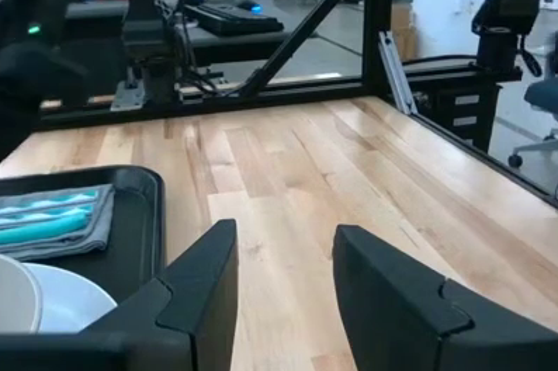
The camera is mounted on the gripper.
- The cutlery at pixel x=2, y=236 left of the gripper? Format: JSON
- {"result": true}
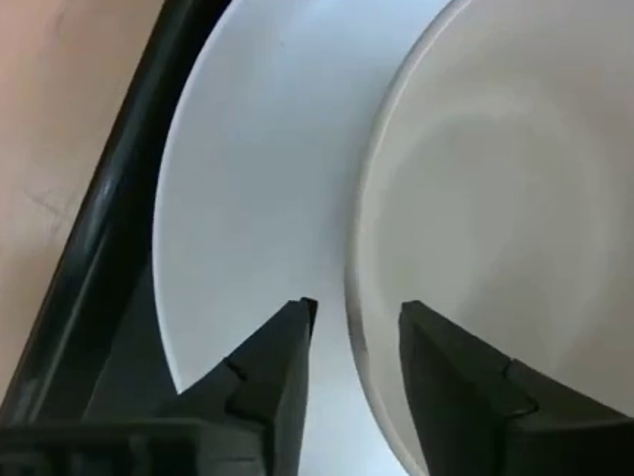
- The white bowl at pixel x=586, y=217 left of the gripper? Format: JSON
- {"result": false}
